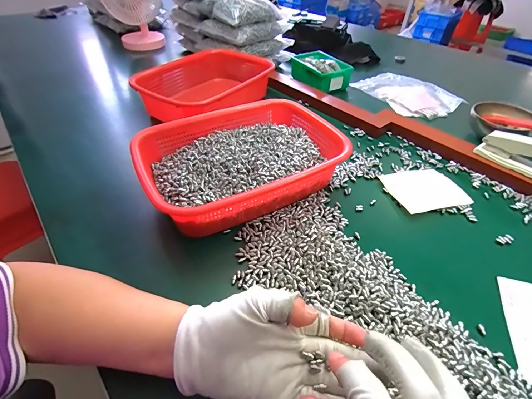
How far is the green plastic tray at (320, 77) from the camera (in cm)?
72.5
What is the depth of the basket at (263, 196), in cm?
41.7
